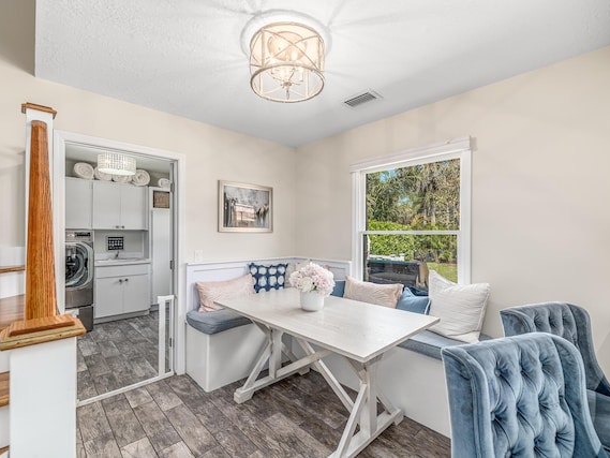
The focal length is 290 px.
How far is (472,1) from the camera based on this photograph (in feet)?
4.74

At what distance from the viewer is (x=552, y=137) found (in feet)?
6.51

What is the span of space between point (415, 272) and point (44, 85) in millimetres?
3407

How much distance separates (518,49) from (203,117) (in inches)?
102

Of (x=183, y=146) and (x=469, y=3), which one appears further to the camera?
(x=183, y=146)

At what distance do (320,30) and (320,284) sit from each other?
1.60 m

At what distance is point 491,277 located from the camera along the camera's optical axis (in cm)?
225

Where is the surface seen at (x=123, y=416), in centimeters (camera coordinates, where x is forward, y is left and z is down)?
(220, 136, 141)

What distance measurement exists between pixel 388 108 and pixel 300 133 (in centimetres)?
106

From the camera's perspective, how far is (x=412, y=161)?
2.76 meters

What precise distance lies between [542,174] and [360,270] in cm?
178

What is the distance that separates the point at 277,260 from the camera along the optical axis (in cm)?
369

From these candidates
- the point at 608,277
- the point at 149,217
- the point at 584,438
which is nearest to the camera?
the point at 584,438

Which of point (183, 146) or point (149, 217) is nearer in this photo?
point (183, 146)

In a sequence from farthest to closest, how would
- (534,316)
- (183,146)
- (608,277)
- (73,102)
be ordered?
(183,146), (73,102), (608,277), (534,316)

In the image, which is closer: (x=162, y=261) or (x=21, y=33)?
(x=21, y=33)

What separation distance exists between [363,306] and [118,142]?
250cm

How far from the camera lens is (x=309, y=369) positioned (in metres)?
2.88

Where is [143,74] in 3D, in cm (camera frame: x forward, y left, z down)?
(213, 117, -112)

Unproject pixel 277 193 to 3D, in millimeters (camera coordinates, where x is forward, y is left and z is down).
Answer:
(3725, 352, -449)

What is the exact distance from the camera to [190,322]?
276cm

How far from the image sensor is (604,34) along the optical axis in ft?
5.54

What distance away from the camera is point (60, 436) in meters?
0.87
